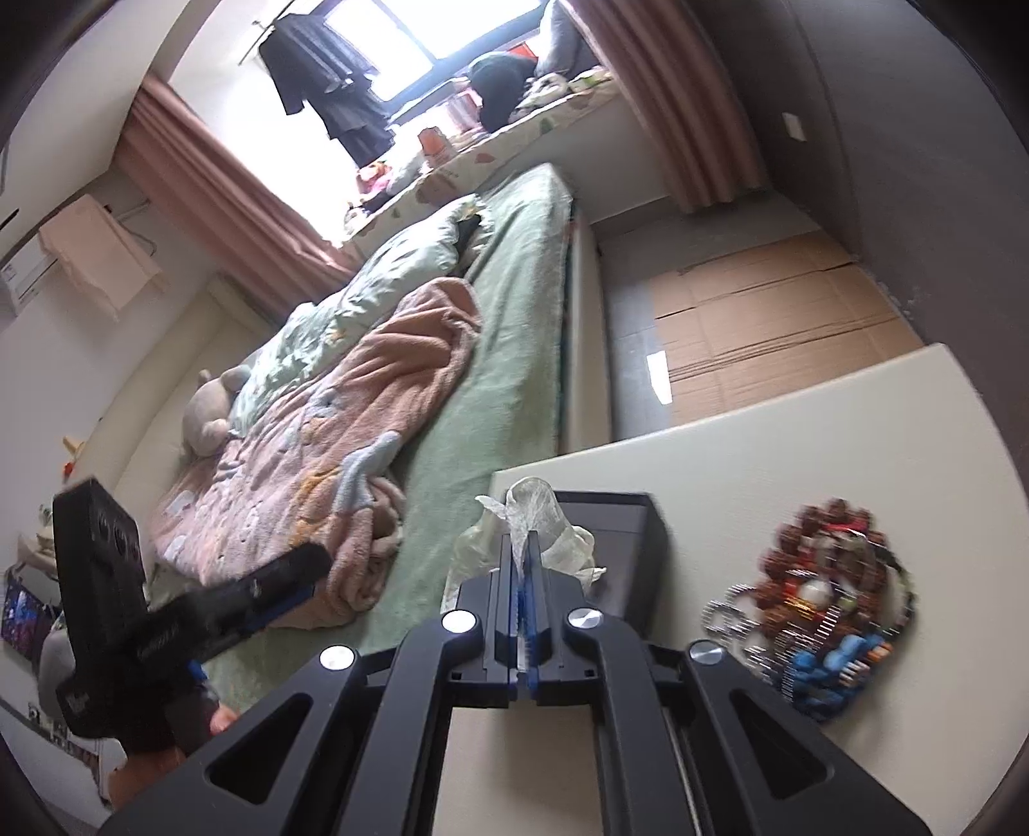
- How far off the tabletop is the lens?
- 10.0 inches.
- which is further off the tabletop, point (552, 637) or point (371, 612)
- Point (552, 637).
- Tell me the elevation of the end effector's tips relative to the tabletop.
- 5.9 inches.
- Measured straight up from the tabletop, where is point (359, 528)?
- 1.6 inches.
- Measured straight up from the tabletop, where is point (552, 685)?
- 7.0 inches.
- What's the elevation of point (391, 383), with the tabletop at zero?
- 2.0 inches.
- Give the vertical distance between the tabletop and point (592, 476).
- 0.0 inches.
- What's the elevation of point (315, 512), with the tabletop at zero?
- 2.9 inches.
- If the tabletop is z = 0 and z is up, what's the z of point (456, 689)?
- 7.4 inches.
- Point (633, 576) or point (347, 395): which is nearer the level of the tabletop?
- Point (633, 576).
